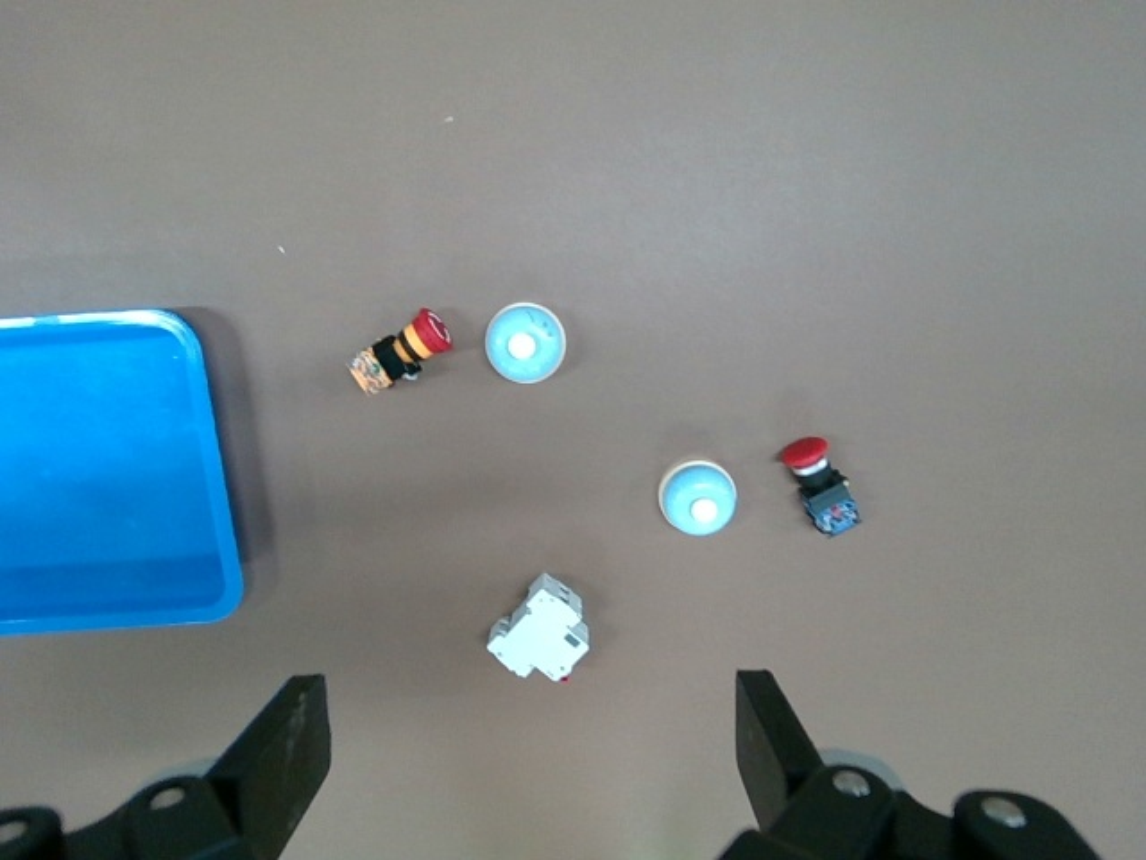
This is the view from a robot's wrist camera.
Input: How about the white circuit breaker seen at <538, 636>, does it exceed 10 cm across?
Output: no
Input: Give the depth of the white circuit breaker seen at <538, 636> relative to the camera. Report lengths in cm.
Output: Looks like 57.9 cm.
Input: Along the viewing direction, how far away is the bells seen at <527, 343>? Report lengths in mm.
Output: I'd estimate 525 mm.
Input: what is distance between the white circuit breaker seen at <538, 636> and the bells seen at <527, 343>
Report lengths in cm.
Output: 24.4 cm
